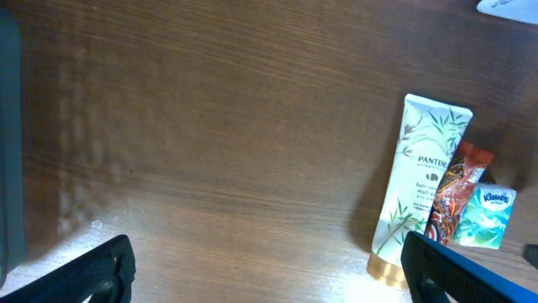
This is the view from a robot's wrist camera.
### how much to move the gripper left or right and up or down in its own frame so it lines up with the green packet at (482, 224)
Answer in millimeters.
Right: 246 millimeters, down: 140 millimeters

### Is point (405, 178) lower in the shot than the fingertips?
No

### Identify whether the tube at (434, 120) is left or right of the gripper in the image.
Right

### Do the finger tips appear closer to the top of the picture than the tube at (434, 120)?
No

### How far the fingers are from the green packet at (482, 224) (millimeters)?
332 millimeters

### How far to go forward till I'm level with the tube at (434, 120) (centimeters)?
21.1 centimeters

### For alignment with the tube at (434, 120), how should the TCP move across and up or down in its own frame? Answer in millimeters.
Right: 180 millimeters, down: 27 millimeters

